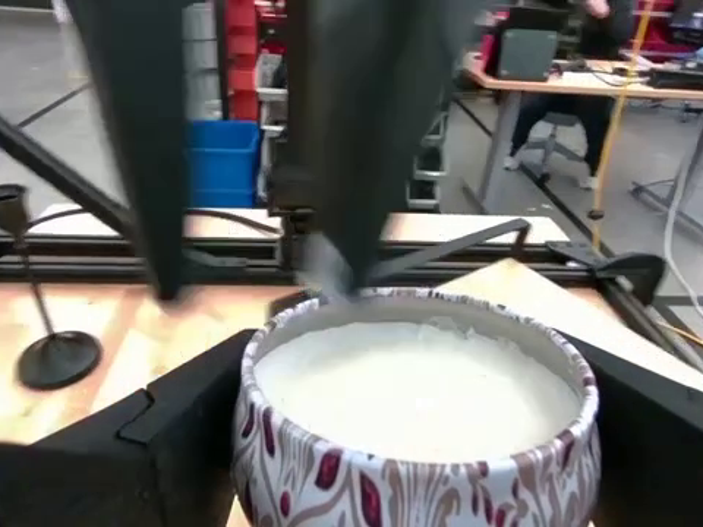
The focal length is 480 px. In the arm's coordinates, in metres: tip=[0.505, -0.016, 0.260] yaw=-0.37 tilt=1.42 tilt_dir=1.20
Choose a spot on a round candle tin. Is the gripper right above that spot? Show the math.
Round candle tin: pixel (416, 395)
Spot straight below the gripper: (393, 347)
Offset right in the picture ≈ 0.002 m
Offset up in the picture ≈ -0.023 m
Picture right, in the arm's axes = (cos(yaw), sin(yaw)) = (cos(-0.37), sin(-0.37)) = (0.932, -0.362)
Picture up, in the arm's axes = (-sin(yaw), cos(yaw)) = (0.362, 0.932)
Move = offset right × picture right + offset up × picture up = 0.002 × (0.932, -0.362) + (-0.023) × (0.362, 0.932) = (-0.006, -0.022) m
New position = tip + move = (0.505, -0.016) + (-0.006, -0.022) = (0.499, -0.038) m
Length of the move = √((-0.006)² + (-0.022)²) = 0.023 m
Lined up (within 0.02 m)? 0.023 ≥ 0.02, so no
